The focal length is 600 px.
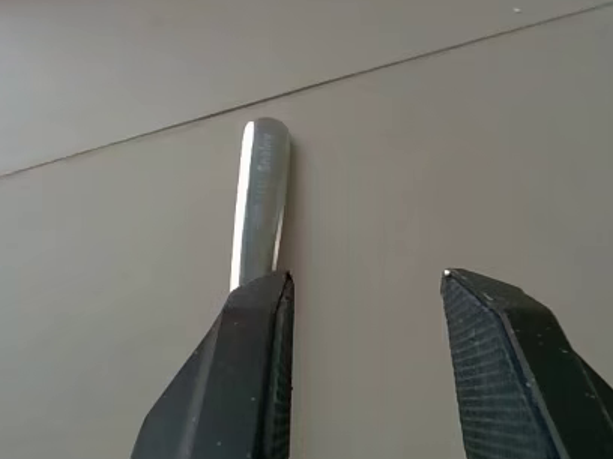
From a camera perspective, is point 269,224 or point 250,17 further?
point 250,17

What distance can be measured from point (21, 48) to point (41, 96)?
1.9 centimetres

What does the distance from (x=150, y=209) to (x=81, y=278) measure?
0.080ft

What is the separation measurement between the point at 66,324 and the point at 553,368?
0.345 ft

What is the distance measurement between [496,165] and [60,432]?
0.133m

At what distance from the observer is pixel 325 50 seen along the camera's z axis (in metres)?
0.187

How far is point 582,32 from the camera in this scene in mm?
209

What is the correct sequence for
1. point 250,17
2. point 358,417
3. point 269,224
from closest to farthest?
point 358,417, point 269,224, point 250,17

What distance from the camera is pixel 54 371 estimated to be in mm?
127

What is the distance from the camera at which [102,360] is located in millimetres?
130

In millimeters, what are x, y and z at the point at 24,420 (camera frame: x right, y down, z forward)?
(-58, 40, 121)

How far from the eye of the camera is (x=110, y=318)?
13.5 cm

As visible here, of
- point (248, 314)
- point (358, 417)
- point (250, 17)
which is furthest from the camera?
point (250, 17)

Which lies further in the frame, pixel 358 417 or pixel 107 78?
pixel 107 78

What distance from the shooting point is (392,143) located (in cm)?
17.2

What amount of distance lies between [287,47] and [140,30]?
4.5 centimetres

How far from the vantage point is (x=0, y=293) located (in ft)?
0.442

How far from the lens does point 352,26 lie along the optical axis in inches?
7.63

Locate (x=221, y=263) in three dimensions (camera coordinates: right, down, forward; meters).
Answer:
(-0.021, 0.008, 0.146)

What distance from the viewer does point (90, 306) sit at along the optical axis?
0.446 feet

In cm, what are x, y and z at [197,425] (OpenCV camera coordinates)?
(-1.1, 2.1, 6.2)

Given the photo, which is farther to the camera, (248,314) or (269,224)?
(269,224)
